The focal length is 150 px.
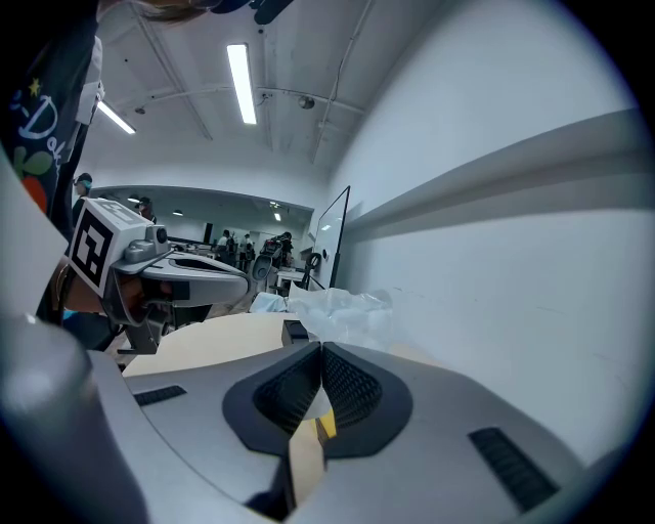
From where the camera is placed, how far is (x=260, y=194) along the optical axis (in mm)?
2594

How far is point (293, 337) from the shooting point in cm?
42.1

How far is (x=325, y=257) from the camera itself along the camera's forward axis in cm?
137.1

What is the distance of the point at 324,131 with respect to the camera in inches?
75.22

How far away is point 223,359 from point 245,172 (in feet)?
10.496

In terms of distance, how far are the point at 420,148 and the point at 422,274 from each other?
2.025 feet

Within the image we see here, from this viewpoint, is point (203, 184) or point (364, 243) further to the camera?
point (203, 184)

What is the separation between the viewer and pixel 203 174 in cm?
223.6

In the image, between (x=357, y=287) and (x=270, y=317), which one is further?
(x=357, y=287)

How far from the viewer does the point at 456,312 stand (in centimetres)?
47.1

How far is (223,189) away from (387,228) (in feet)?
9.666

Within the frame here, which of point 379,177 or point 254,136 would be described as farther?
point 254,136

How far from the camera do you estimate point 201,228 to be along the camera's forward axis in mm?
3901

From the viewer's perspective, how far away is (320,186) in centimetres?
288.4

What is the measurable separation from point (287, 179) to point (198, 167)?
6.105ft

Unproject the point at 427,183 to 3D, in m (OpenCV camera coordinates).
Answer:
(0.419, -0.332, 0.540)

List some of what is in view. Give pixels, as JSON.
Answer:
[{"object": "bag", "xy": [338, 308]}]

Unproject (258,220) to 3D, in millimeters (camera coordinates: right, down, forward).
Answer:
(-2116, -1269, 4355)
